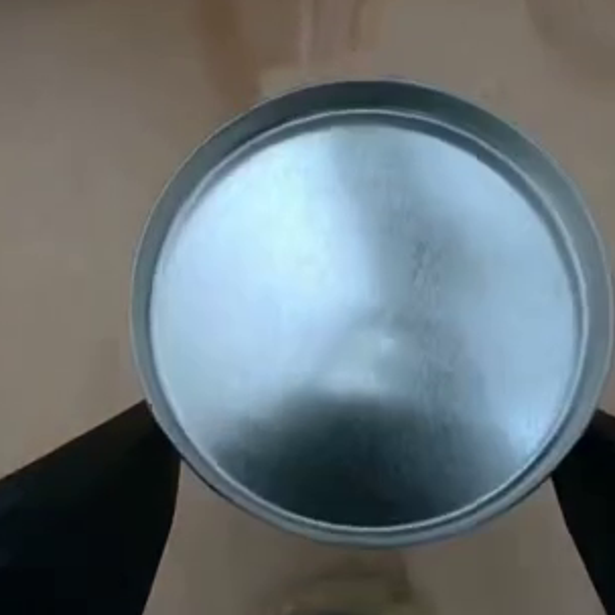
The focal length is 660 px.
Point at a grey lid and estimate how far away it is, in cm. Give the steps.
Pixel: (376, 285)
Edge pixels: (134, 313), (611, 313)
Span in the image = 611 − 134 = 477 px
Actual span ≈ 7.1 cm
Distance = focal length × actual span ÷ span in the image = 660 × 7.1 ÷ 477 = 9.8 cm
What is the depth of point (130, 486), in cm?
8.2
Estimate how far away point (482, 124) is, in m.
0.102
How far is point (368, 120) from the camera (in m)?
0.106
